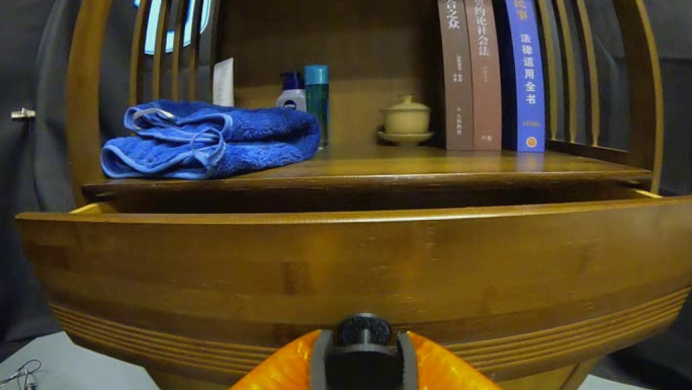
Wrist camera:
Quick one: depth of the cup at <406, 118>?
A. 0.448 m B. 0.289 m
A.

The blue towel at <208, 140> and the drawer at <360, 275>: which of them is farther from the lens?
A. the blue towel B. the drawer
A.

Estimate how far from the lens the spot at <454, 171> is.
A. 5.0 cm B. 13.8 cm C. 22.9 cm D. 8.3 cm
C.

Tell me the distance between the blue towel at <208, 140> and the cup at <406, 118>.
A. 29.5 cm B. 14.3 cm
A.

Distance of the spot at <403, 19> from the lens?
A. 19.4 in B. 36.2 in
A.

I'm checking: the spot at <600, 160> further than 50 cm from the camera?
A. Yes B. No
B.

